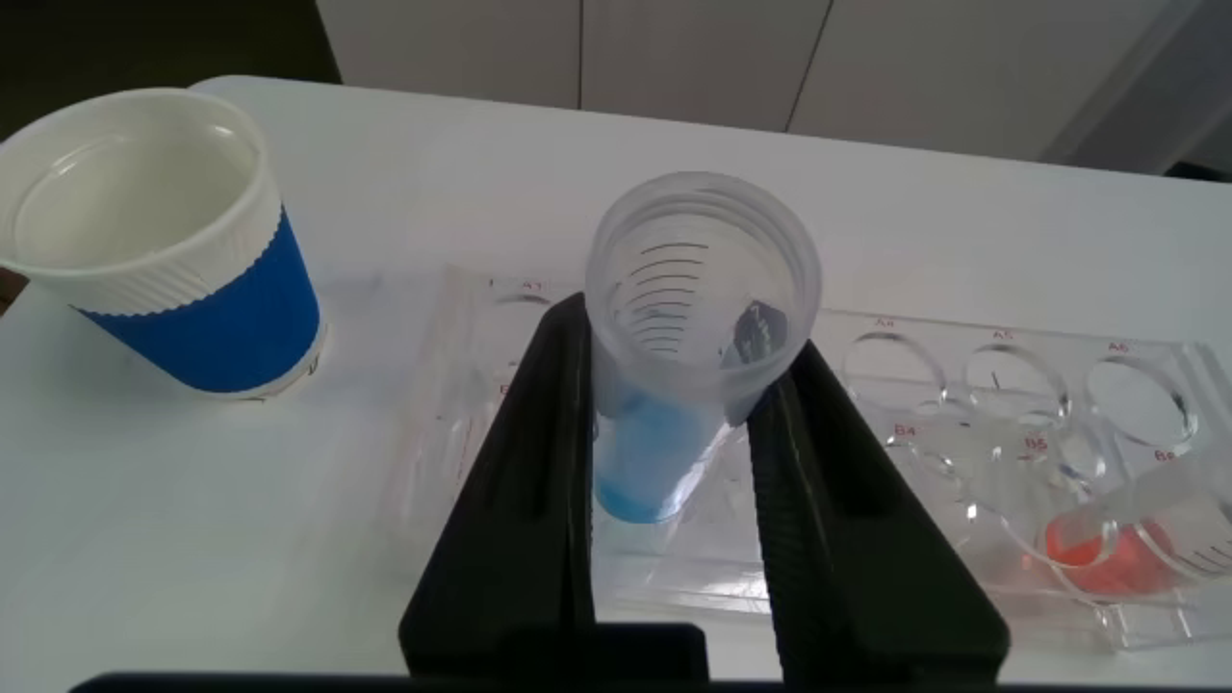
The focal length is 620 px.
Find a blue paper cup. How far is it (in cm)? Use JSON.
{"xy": [143, 214], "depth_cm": 18.9}
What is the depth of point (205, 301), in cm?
18.5
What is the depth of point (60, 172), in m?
0.184
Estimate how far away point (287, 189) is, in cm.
30.0
